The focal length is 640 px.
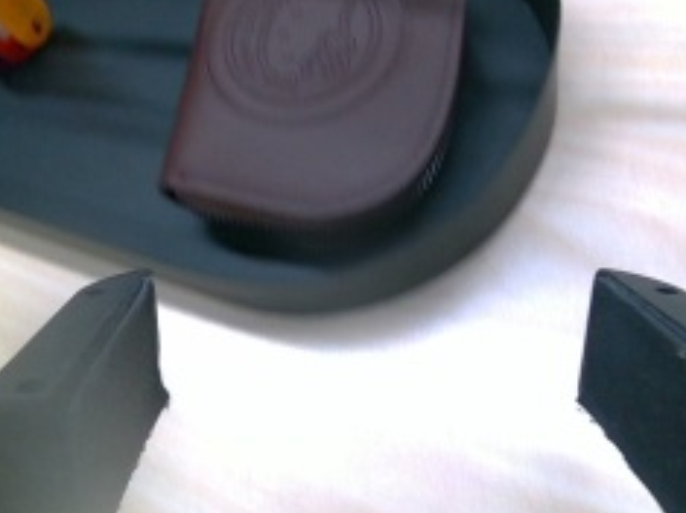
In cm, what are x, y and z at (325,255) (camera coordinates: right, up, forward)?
(-0.6, 0.0, 19.7)

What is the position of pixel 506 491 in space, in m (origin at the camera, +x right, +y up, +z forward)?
(0.041, -0.059, 0.160)

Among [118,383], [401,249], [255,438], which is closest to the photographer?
[118,383]

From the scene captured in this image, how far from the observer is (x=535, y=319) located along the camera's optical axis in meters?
0.17

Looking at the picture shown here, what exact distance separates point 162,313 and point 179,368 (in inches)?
0.83

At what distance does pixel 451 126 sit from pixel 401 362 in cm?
7.0

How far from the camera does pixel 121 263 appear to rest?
22.0 cm

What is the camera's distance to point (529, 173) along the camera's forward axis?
0.606 feet

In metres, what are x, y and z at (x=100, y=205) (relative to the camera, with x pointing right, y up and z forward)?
(-0.090, 0.019, 0.233)

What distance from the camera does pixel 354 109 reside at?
182 mm

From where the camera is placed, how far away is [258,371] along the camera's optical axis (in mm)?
190

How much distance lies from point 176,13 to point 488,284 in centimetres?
17.3

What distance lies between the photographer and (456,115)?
0.666ft

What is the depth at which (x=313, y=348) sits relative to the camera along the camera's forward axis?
0.19 meters

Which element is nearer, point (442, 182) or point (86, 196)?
point (442, 182)

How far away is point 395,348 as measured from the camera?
0.18 meters

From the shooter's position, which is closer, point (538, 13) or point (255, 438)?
point (255, 438)

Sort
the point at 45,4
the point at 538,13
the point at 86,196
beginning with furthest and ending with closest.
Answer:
the point at 45,4 > the point at 86,196 > the point at 538,13

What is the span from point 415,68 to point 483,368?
0.09 metres

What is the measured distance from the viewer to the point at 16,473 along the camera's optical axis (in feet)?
0.22

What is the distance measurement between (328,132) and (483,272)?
0.195 ft

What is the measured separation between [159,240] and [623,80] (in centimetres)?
15.7
